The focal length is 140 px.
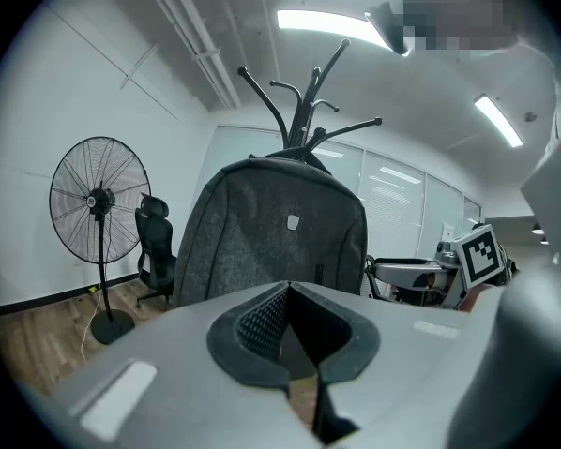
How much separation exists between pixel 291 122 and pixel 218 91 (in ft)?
3.481

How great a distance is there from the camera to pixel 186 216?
1.779 metres

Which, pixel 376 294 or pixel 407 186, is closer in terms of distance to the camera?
pixel 376 294

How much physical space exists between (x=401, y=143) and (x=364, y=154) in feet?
2.169

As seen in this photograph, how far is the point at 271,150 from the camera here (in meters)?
1.614

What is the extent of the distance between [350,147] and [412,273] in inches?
72.50

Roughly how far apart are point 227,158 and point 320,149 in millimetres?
1189

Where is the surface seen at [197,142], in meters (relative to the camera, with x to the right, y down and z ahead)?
(-1.174, -1.138, 1.642)

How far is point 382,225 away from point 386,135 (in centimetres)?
122.9

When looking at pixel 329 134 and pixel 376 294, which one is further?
pixel 376 294

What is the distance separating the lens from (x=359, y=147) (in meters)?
1.469

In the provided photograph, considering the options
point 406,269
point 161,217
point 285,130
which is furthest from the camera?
point 161,217

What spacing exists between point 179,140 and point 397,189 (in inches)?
110.37

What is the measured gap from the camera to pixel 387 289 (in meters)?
1.392

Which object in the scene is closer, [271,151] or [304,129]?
[304,129]

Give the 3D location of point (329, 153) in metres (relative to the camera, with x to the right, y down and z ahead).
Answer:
(0.596, -0.867, 1.538)

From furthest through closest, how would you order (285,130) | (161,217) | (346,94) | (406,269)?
(346,94), (161,217), (285,130), (406,269)

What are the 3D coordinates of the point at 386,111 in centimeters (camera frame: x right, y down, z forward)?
(150.7, -160.6, 134.5)

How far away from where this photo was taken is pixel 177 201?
5.285 feet

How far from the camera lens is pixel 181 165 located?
152.7 centimetres

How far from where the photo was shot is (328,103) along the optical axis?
35.9cm

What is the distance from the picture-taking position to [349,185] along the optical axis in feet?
4.986

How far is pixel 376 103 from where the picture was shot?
4.435 ft
